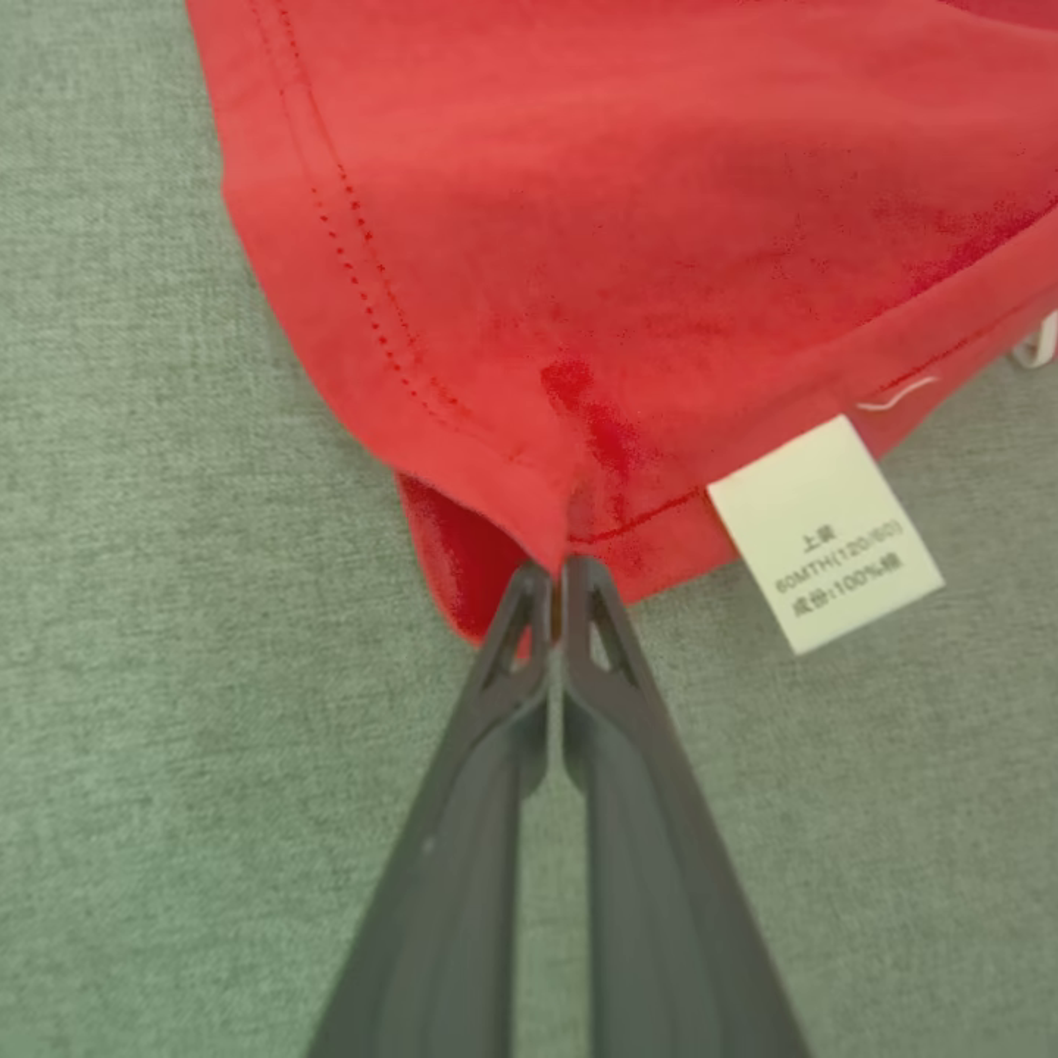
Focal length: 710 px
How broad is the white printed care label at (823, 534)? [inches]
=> The true width of the white printed care label at (823, 534) is 1.0 inches.
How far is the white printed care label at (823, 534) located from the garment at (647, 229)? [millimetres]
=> From the white printed care label at (823, 534) to the garment at (647, 229) it is 61 millimetres.
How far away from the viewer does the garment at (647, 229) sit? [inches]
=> Measured from the camera, the garment at (647, 229) is 4.9 inches away.
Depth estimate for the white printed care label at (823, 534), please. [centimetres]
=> From the viewpoint of this photo, the white printed care label at (823, 534) is 11.7 centimetres away.
